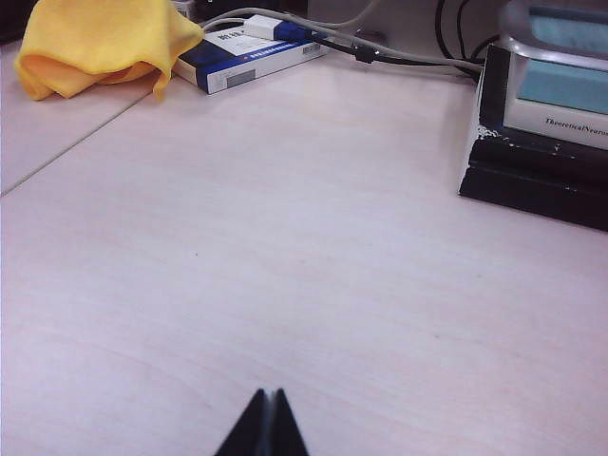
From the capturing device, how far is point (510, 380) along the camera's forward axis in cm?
23.3

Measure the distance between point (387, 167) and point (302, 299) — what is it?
16.4 cm

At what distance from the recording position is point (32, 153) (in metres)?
0.364

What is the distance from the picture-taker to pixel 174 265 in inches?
11.03

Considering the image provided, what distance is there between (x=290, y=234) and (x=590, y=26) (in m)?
0.330

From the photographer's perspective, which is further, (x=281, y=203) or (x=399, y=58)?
(x=399, y=58)

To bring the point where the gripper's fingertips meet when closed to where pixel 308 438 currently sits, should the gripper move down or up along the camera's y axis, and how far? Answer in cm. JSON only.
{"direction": "down", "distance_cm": 6.3}

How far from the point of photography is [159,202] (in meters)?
0.325

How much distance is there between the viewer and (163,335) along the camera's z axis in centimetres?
24.2

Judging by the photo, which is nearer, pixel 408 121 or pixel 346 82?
pixel 408 121

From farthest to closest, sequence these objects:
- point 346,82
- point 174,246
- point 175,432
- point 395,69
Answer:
1. point 395,69
2. point 346,82
3. point 174,246
4. point 175,432

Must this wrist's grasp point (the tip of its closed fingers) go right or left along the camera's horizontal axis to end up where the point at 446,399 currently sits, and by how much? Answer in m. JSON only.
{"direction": "right", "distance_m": 0.079}

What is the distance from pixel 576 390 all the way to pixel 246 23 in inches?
19.48

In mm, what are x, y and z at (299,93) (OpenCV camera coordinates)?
(-11, -146, 473)

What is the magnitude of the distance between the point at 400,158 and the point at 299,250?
15.0 cm

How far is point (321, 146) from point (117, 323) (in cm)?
23.1

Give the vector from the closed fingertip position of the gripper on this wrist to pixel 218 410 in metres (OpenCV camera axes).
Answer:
(-0.036, 0.053, 0.117)

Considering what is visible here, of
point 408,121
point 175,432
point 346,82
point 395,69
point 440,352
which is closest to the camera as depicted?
point 175,432

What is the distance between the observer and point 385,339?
9.75 inches

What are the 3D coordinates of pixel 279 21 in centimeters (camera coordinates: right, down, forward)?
(-3.7, -25.2, 53.3)

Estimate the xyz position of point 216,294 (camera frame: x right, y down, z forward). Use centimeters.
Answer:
(-5.7, 4.1, 26.5)

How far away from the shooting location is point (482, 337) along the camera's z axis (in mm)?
252

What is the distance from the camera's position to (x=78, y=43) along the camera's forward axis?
0.426m

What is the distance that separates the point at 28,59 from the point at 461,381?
1.489ft

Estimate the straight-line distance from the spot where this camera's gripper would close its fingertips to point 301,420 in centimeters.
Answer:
12.9

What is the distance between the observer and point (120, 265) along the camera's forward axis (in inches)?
10.93

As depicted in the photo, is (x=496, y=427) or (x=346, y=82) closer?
(x=496, y=427)
